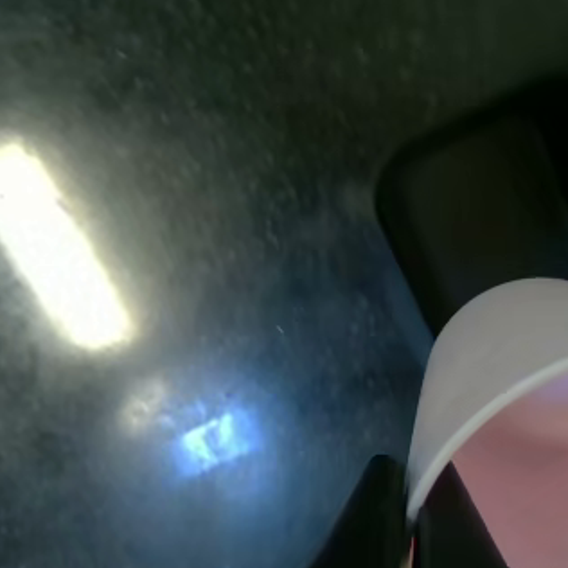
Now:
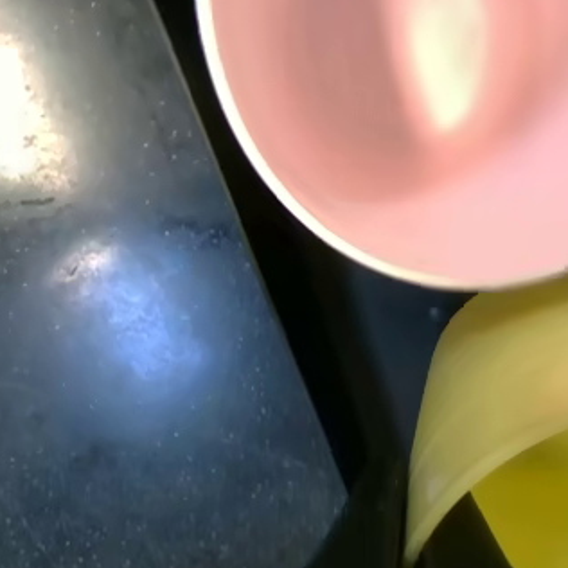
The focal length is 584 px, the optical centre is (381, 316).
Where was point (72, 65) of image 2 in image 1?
[301, 300]
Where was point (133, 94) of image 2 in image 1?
[338, 310]
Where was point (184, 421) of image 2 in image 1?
hidden
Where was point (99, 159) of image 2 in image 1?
[318, 353]
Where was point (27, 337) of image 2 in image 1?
[274, 478]
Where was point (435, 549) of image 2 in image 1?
on the gripper
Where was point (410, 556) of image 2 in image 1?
on the gripper
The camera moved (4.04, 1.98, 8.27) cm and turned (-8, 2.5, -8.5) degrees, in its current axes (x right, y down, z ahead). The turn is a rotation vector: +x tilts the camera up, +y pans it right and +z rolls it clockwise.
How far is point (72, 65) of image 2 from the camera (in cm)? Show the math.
Same point in image 1: (301, 300)
Lens distortion: small
Without the rotation = (301, 300) rotated by (8, -2.5, 8.5) degrees = (283, 204)
Shift in x = 283 - 72 = 211 px
Pixels from centre = 283 - 381 = -98 px
Depth = (focal length * move right - pixels from centre * move ahead) / shift = (584 * 4.04 - (-98) * 8.27) / 211 = (2359.36 - (-810.46)) / 211 = 3169.82 / 211 = 15.0 cm
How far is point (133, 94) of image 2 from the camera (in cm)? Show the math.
Same point in image 1: (338, 310)
Lens distortion: small
Without the rotation = (338, 310) rotated by (8, -2.5, 8.5) degrees = (319, 220)
Shift in x = 319 - 133 = 186 px
Pixels from centre = 319 - 381 = -62 px
Depth = (focal length * move right - pixels from centre * move ahead) / shift = (584 * 4.04 - (-62) * 8.27) / 186 = (2359.36 - (-512.74)) / 186 = 2872.1 / 186 = 15.4 cm
